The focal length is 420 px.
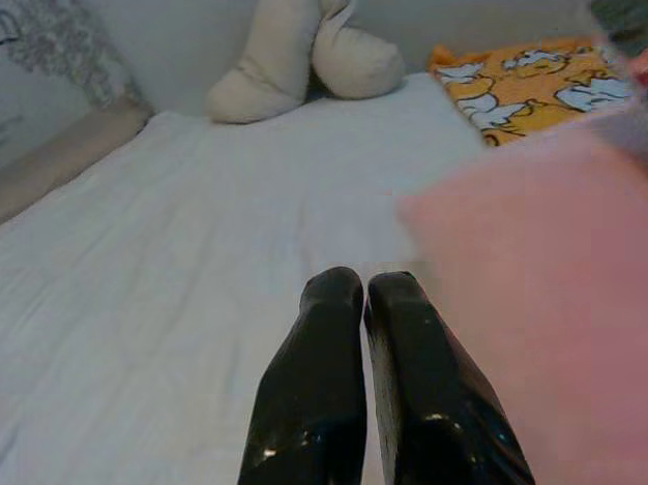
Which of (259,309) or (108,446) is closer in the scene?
(108,446)

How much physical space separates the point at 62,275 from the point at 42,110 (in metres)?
0.542

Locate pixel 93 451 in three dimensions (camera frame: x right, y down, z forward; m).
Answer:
(-0.166, 0.151, 0.302)

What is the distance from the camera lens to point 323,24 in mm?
922

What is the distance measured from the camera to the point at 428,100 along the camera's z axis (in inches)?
32.73

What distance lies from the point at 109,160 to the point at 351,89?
0.543 m

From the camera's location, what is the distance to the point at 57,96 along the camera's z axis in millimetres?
921

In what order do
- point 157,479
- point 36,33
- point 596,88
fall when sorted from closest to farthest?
point 157,479, point 596,88, point 36,33

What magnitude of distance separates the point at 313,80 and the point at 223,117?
230mm

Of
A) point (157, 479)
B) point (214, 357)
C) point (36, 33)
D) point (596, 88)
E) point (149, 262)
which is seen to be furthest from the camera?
point (36, 33)

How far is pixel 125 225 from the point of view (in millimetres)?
621

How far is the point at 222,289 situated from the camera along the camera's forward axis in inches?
17.36

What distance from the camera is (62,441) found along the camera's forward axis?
0.315 m

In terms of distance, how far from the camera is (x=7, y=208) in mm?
763

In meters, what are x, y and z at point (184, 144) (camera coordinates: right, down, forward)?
(-0.295, -0.208, 0.891)

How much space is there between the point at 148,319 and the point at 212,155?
0.451 meters

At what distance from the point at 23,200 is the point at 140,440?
2.232ft

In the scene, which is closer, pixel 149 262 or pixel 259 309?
pixel 259 309

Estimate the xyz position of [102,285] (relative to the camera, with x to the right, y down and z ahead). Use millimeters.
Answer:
(-260, 51, 494)

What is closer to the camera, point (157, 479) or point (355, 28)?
point (157, 479)

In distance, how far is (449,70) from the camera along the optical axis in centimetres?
97.4

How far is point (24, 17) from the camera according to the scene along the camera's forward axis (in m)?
0.874

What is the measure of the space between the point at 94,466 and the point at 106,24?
112.6cm
